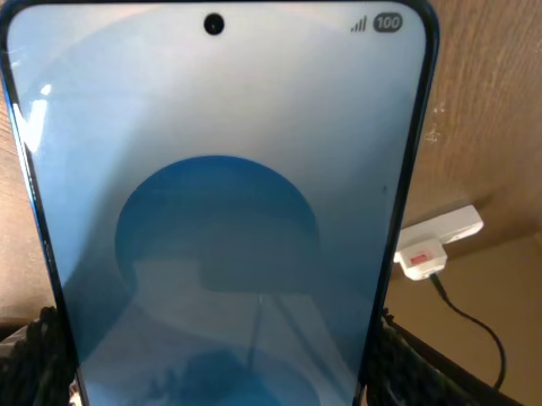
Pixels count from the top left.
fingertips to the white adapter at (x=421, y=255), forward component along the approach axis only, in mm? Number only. 291
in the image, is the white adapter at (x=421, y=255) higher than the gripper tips yep
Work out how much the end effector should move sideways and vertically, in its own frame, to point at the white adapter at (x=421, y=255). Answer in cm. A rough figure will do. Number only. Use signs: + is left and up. -23, -17
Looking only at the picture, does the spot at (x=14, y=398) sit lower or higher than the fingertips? lower
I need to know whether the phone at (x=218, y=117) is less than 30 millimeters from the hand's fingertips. nope
